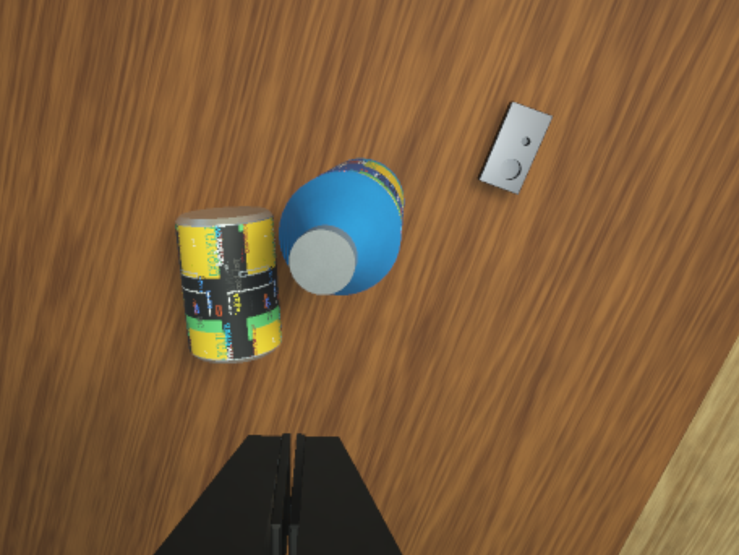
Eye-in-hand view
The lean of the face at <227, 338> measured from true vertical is 81 deg.
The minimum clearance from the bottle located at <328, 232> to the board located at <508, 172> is 57 mm.
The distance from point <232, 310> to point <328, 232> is 191 mm.
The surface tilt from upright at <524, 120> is 90 deg.
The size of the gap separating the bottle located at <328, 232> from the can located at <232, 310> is 31 mm.
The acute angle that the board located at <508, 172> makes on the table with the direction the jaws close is 72 deg.
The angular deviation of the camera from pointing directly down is 15 deg.
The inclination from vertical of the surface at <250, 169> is 90 deg.
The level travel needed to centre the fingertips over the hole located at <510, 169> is 97 mm.
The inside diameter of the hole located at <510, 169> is 16 mm.
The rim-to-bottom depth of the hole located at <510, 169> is 9 mm.
